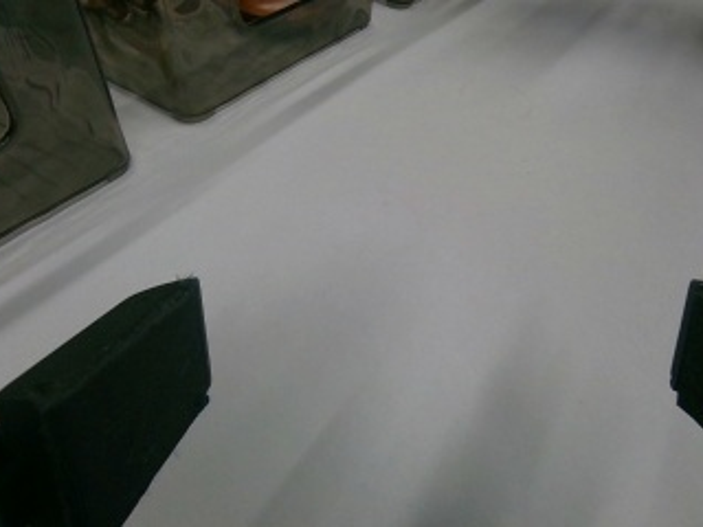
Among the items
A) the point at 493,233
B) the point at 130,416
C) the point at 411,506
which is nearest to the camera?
the point at 130,416

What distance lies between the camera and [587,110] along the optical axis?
0.833 ft

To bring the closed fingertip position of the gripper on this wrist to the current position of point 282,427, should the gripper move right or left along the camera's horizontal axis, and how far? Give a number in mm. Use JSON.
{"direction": "left", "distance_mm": 40}

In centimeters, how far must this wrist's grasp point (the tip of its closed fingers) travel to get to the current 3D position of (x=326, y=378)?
5.4

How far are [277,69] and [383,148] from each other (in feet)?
0.245

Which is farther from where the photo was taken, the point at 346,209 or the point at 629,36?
the point at 629,36

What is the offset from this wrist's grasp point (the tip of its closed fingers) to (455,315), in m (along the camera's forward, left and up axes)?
(0.053, -0.016, -0.011)

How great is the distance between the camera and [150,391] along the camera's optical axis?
0.237 feet

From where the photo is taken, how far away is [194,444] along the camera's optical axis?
135 millimetres

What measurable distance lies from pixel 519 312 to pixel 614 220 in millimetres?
74

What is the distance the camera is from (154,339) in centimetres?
7.2

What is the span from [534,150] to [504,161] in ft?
0.069

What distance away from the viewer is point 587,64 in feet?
0.942

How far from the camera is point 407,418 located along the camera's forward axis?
141mm

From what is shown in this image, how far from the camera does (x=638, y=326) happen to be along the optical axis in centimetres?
16.5

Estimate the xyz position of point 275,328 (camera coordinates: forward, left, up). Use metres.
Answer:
(0.158, 0.024, -0.021)

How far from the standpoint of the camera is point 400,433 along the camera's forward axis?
0.138m

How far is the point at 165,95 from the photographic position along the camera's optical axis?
0.711ft

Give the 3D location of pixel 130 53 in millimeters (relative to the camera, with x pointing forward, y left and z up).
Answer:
(212, 93, 89)

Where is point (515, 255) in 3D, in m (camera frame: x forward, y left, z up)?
(0.183, -0.065, 0.003)

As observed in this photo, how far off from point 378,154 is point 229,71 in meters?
0.077

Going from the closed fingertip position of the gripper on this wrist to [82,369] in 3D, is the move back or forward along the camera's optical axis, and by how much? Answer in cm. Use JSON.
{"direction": "back", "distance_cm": 5.1}

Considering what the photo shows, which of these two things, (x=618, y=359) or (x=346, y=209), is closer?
(x=618, y=359)

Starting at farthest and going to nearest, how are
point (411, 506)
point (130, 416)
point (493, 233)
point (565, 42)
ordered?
point (565, 42) > point (493, 233) > point (411, 506) > point (130, 416)

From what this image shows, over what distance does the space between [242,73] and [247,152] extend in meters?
0.044
